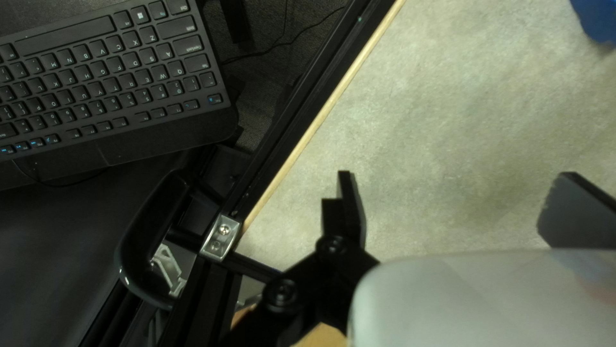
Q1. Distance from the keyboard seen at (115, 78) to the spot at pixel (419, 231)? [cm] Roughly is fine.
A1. 35cm

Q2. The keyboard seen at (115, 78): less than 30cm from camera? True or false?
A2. false

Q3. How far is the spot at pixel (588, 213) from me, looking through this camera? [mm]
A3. 126mm

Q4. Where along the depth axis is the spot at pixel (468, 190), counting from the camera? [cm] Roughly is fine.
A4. 26cm

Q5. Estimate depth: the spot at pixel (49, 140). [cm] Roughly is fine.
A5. 41cm

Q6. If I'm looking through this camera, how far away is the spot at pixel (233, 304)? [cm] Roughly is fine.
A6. 25cm

